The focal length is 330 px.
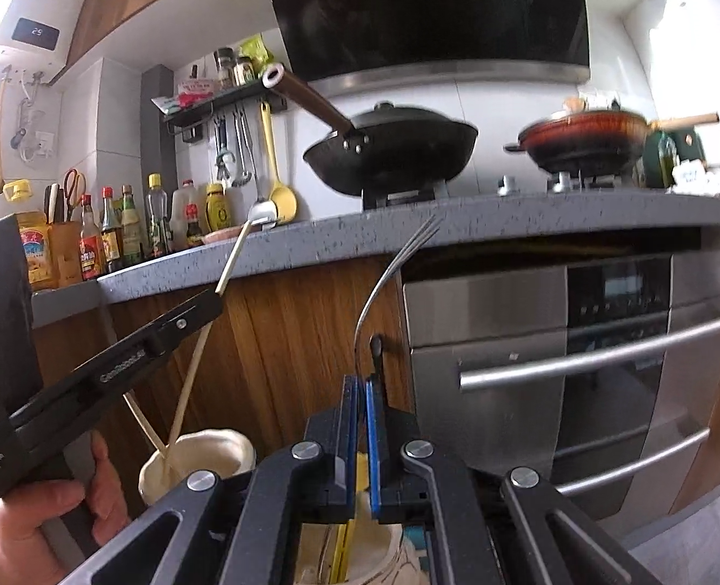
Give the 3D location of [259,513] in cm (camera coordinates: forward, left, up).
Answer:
(5.6, 2.1, -4.6)

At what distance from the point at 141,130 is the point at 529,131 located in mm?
1161

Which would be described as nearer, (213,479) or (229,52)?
(213,479)

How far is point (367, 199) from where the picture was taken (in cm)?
59.3

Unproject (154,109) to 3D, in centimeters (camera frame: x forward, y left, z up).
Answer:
(84.5, 69.4, 63.0)

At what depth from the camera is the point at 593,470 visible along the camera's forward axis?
0.38 m

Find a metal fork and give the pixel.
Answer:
(402, 257)

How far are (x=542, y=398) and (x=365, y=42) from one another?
0.91 metres

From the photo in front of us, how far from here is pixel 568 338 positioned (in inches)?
13.84

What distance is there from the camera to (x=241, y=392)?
42.7 centimetres

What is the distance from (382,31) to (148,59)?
0.80 metres

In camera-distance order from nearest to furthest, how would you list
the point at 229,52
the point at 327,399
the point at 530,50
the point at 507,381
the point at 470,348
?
the point at 507,381 < the point at 470,348 < the point at 327,399 < the point at 530,50 < the point at 229,52

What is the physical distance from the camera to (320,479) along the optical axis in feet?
0.23

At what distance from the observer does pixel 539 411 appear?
0.37 m

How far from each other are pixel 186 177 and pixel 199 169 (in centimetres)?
5.9

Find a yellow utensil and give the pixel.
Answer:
[341, 551]

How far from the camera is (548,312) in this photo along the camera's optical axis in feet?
1.15

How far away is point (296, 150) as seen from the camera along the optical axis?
90.8 cm

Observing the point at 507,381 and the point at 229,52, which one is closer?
the point at 507,381
